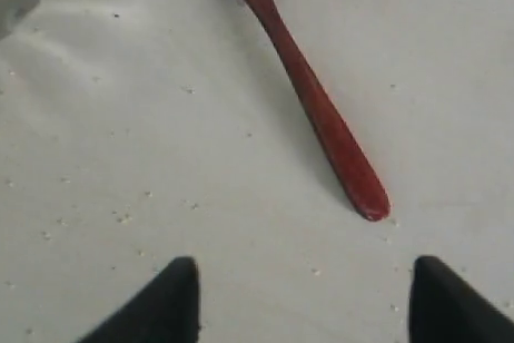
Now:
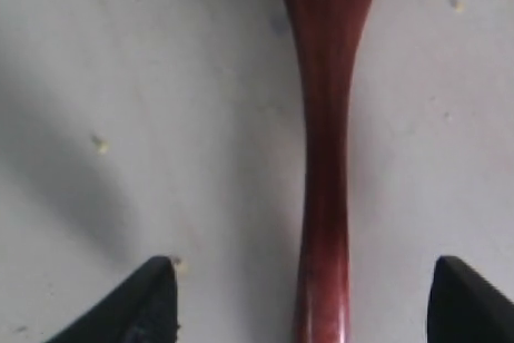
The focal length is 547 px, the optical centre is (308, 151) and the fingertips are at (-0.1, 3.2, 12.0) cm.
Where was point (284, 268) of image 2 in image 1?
[295, 107]
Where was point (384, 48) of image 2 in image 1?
out of view
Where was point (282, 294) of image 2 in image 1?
[305, 124]
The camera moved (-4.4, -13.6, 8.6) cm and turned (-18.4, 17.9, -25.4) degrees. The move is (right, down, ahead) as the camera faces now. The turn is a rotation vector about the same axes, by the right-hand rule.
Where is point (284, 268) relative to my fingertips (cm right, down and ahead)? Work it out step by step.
Same point in image 1: (295, 107)
Lens distortion: small
Without the rotation = (295, 107) rotated by (18.4, -17.9, 25.4) degrees = (179, -127)
Shift in y = -127 − 268 = -395 px
Pixels from centre = -127 − 151 = -278 px
Depth = (focal length × move down − pixels from centre × move ahead) / shift = (547 × (-13.6) − (-278) × 8.6) / (-395) = (-7439.2 − (-2390.8)) / (-395) = -5048.4 / (-395) = 12.8 cm
Right of the camera = (x − centre x) × depth / focal length = (284 − 308) × 12.8 / 547 = -0.6 cm
Down from the camera = (y − centre y) × depth / focal length = (268 − 151) × 12.8 / 547 = 2.7 cm
Offset = (right, down, depth) − fingertips = (-0.6, 2.7, 12.8) − (-0.1, 3.2, 12.0) = (-0.5, -0.5, 0.8) cm
Between the fingers? maybe
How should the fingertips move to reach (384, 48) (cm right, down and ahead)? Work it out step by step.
Same point in image 1: out of view, so can't triangulate
Depth ≈ 11.6 cm
Right of the camera = (x − centre x) × depth / focal length = (384 − 308) × 11.6 / 547 = 1.6 cm
Down from the camera = (y − centre y) × depth / focal length = (48 − 151) × 11.6 / 547 = -2.2 cm
Offset = (right, down, depth) − fingertips = (1.6, -2.2, 11.6) − (-0.1, 3.2, 12.0) = (1.7, -5.4, -0.4) cm
Between the fingers? no
